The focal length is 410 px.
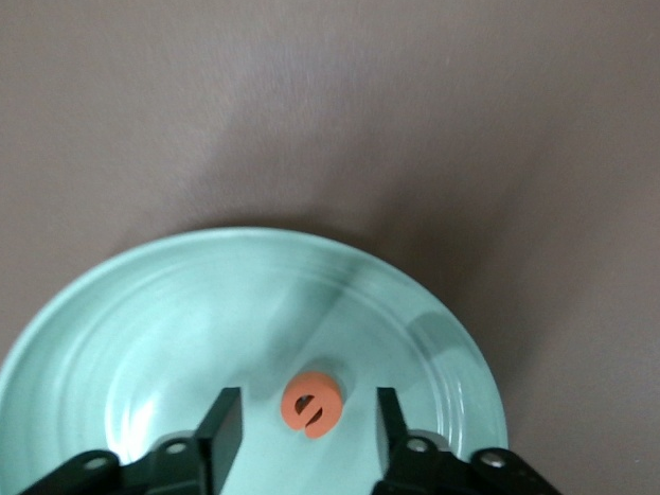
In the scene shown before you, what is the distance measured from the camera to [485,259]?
0.168 m

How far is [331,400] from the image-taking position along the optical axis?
168 millimetres

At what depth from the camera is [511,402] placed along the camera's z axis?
18.1 cm

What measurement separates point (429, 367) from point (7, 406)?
16.0 cm

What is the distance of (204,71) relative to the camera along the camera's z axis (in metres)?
0.150

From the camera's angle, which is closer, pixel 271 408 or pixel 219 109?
pixel 219 109

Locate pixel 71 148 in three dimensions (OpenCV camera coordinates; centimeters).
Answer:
(-9.7, -3.7, 15.4)

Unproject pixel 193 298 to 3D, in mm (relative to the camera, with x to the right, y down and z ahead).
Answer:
(-54, 20, 161)

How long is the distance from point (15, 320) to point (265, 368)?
103 mm

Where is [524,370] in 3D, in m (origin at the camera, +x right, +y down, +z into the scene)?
(0.086, 0.054, 0.179)

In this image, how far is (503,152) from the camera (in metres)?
0.160

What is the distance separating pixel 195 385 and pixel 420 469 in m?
0.104

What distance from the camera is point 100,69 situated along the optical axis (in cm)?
14.9

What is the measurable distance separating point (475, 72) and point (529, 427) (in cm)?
15.5

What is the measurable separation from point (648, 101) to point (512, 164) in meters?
0.057

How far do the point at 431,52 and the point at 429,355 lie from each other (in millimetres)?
116

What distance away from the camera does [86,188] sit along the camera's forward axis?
6.18 inches

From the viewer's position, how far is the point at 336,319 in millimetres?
166

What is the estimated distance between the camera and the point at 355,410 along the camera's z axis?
17.5cm

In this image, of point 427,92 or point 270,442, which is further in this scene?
point 270,442
